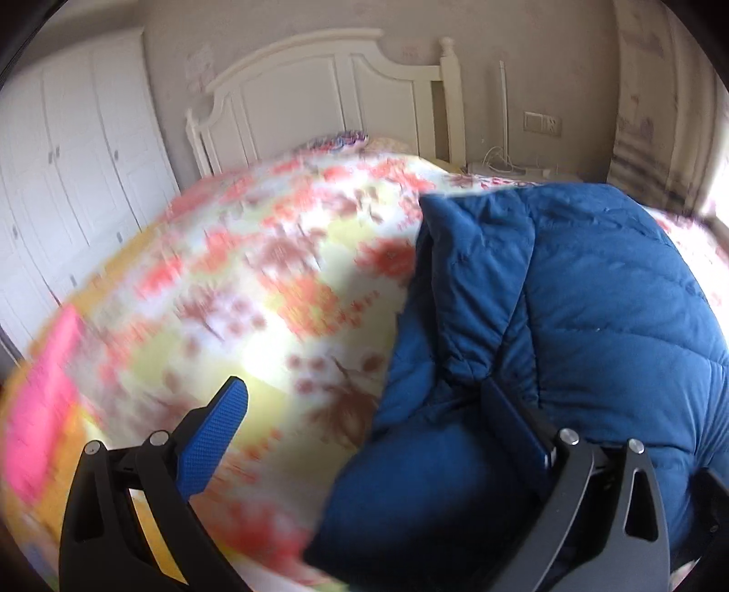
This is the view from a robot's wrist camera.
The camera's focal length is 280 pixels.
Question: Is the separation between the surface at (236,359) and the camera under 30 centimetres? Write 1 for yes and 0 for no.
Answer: 1

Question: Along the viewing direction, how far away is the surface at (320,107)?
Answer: 106.7 centimetres

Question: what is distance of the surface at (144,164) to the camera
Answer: 136.5 centimetres

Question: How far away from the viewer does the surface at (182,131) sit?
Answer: 136.5 centimetres

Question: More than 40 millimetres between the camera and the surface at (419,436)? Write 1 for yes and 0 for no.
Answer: 1

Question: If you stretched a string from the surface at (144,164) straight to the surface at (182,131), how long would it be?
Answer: 36.7 centimetres

